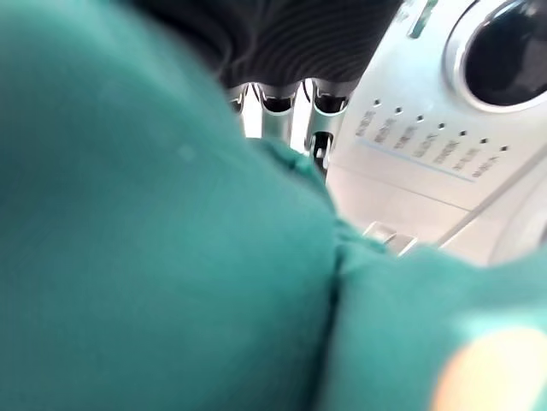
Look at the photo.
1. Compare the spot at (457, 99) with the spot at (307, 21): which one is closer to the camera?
The spot at (307, 21)
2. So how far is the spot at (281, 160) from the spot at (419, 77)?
Roughly 16.5 centimeters
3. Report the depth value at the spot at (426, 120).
Roughly 19.8 centimeters
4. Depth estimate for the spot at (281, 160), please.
Roughly 8.1 centimeters
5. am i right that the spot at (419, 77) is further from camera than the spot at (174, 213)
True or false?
True
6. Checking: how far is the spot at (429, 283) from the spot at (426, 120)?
Roughly 18.2 centimeters
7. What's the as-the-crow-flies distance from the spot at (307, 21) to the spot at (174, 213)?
Roughly 5.7 centimeters
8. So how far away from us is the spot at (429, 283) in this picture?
Roughly 6.2 centimeters
